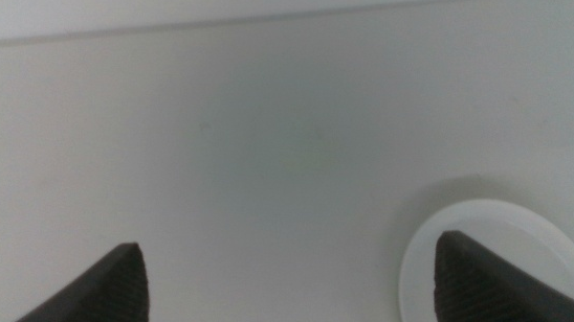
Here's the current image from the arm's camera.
Let me know the depth of point x=563, y=158.
Answer: 52.6 cm
As seen in the photo, which lies farther from the camera: point x=395, y=120 or point x=428, y=294?
Answer: point x=395, y=120
Is it more than 60 cm from the camera to point x=459, y=191? Return a boolean.
Answer: false
If I'm looking through this camera, how far away is point x=379, y=132?
Answer: 50.5 cm
camera to point x=318, y=132 distance pls
Answer: 49.4 cm
